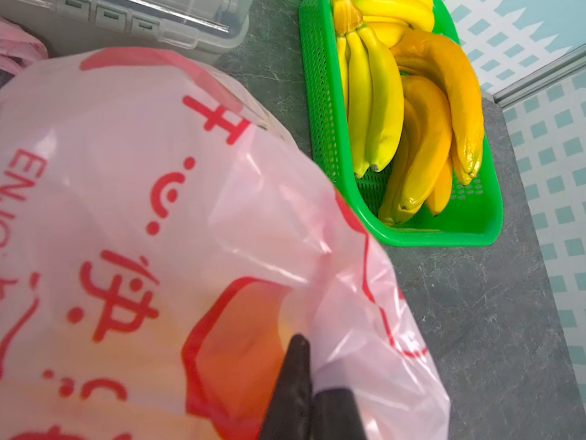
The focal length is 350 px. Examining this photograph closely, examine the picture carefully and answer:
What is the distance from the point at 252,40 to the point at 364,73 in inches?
5.61

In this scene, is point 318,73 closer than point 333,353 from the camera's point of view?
No

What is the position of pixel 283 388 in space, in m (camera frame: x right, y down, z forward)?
(-0.002, 0.033, 0.079)

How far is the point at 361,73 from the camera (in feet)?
1.315

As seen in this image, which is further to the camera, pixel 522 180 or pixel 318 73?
pixel 522 180

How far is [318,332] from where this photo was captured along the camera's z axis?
0.314 ft

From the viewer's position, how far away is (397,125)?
0.373m

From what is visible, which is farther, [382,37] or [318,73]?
[382,37]

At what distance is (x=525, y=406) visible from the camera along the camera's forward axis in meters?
0.531

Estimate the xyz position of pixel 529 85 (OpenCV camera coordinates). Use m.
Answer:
(0.531, -0.282, 0.734)

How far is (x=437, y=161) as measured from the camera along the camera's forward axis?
1.265 ft

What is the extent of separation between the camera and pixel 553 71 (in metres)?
0.691

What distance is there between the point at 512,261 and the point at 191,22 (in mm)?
624

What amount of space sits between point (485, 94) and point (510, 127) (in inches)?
3.91

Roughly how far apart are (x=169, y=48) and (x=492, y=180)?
1.366 feet

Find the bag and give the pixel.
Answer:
(72,221)

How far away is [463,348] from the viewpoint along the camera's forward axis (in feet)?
1.606

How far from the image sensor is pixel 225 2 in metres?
0.227
